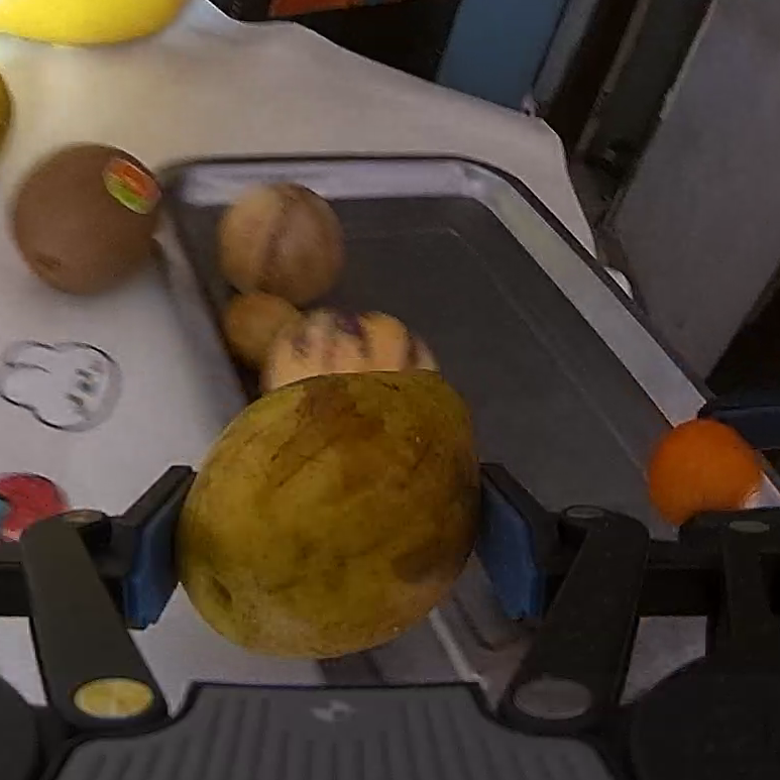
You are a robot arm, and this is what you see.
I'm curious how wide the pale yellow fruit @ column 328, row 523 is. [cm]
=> 5.2 cm
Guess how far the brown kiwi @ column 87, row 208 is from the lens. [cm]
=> 24.3 cm
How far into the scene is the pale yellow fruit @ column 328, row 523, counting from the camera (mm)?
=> 113 mm
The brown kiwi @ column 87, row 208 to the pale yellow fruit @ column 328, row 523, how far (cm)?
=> 16.8 cm
